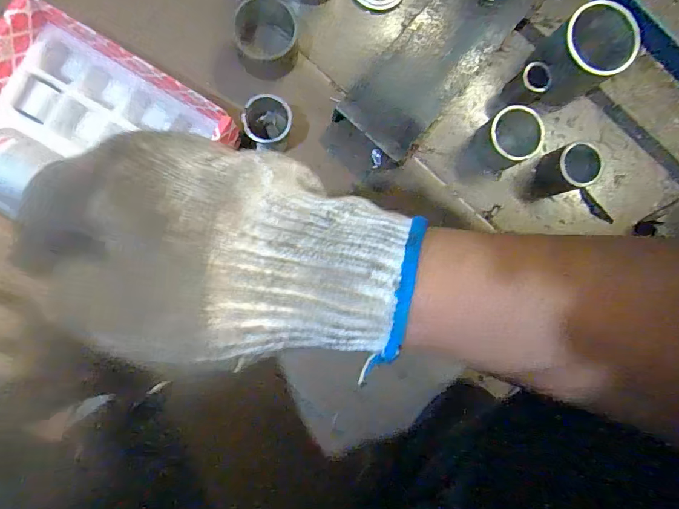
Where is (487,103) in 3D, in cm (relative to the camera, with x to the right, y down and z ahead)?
(20.8, -21.2, 60.1)

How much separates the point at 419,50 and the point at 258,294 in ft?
1.657

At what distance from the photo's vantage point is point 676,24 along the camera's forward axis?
24.66 inches

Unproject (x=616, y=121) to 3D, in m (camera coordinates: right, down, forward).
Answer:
(0.410, -0.198, 0.634)

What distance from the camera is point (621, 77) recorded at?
0.633 meters

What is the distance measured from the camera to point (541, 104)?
23.00 inches

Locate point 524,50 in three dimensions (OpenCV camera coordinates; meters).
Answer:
(0.259, -0.285, 0.596)

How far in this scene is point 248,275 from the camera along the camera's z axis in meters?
0.123

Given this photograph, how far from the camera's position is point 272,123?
537 mm

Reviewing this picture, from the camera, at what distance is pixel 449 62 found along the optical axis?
0.533 metres

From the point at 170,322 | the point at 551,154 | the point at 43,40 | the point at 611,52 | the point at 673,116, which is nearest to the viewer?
the point at 170,322

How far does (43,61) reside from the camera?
1.578 ft

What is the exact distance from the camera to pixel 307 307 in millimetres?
126

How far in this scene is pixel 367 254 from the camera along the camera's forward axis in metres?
0.128

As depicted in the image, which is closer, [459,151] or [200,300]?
[200,300]

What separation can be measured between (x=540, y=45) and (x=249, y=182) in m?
0.604

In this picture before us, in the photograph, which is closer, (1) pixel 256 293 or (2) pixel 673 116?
(1) pixel 256 293

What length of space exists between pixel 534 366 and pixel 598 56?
0.546m

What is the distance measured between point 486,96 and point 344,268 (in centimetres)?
56.0

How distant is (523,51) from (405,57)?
0.188m

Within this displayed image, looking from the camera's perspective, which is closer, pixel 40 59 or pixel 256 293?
pixel 256 293

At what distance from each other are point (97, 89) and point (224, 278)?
50.3 cm

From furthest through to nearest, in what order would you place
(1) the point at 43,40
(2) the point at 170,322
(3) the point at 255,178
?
(1) the point at 43,40, (3) the point at 255,178, (2) the point at 170,322
